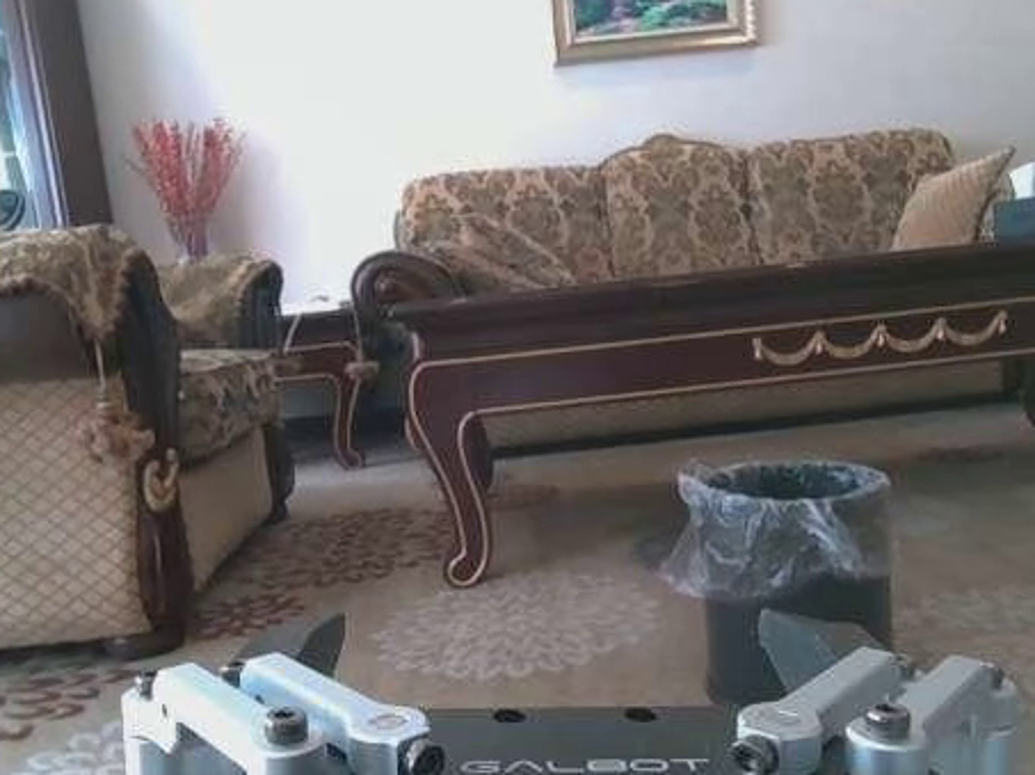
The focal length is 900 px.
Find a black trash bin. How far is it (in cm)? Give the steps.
Position in the image: (791, 536)
Edges: (673, 584), (890, 579)
Size in pixels = √((890 - 673)² + (584 - 579)²) = 217 px
Physical size ≈ 24.2 cm
Depth = focal length × physical size / size in pixels = 900 × 24.2 / 217 = 100.4 cm
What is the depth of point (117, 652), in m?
1.415
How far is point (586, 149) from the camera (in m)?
3.530
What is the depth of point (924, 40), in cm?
349.0
